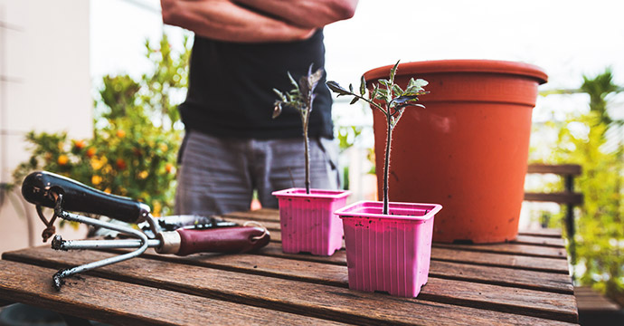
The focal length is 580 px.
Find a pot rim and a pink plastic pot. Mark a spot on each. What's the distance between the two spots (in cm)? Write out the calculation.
Pot rim: at (461, 68), depth ~ 72.7 cm
Pink plastic pot: at (388, 245), depth ~ 55.0 cm
Offset in the image plane ~ 22.8 cm
Depth offset = 72.7 - 55.0 = 17.7 cm
Straight-line distance = sqrt(offset in the image plane**2 + depth offset**2) = sqrt(22.8**2 + 17.7**2) = 28.9 cm
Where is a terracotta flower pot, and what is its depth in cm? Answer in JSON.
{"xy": [464, 145], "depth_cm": 74.7}
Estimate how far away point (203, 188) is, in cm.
98.7
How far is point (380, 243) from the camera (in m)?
0.552
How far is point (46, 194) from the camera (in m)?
0.580
